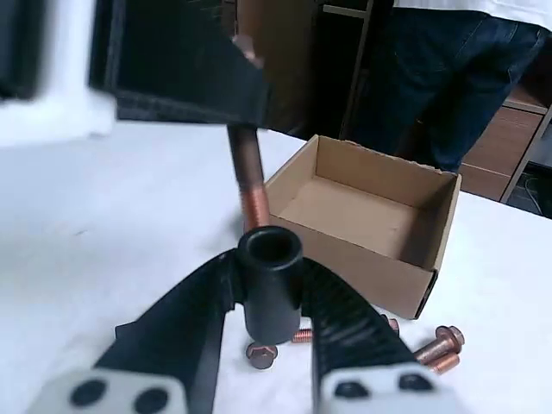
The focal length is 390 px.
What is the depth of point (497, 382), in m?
0.259
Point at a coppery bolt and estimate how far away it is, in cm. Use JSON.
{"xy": [261, 355], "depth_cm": 24.5}
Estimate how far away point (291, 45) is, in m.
1.369
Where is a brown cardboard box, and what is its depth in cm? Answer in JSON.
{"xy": [368, 211], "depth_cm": 39.7}
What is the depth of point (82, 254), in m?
0.320
